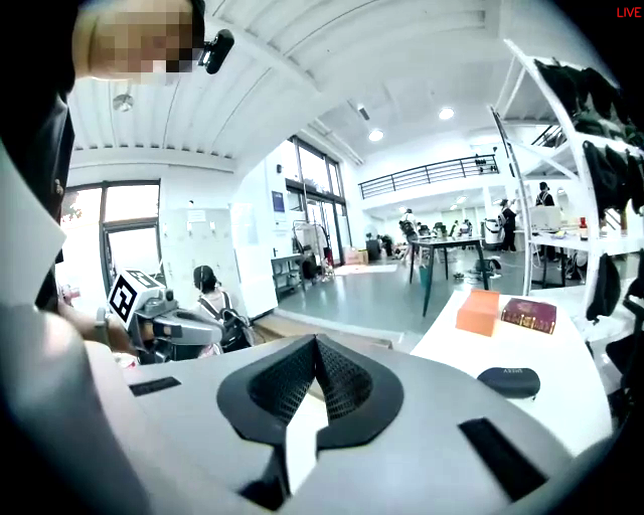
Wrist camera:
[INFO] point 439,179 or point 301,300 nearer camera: point 301,300
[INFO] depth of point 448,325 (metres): 0.47
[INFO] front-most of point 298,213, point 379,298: point 379,298
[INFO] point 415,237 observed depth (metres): 3.57
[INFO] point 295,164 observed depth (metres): 4.08
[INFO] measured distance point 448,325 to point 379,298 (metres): 1.69
